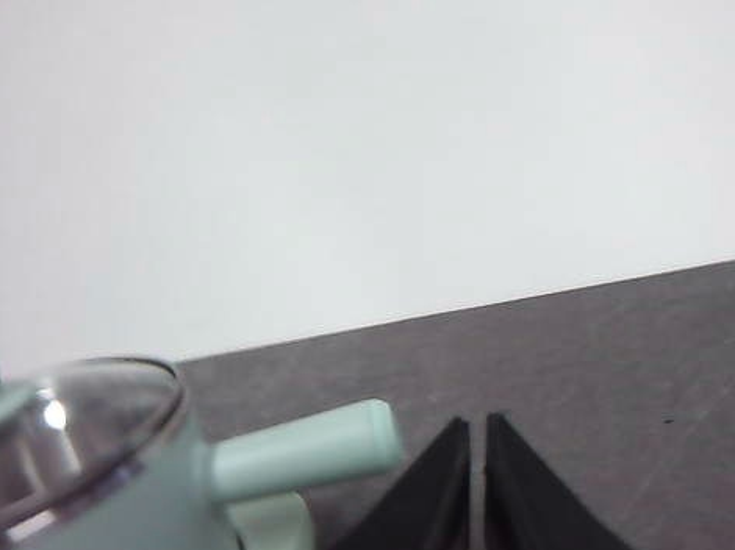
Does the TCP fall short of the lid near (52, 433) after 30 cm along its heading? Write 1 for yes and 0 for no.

0

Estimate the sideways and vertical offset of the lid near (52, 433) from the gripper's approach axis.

It's 0.187 m left and 0.108 m down in the gripper's frame.

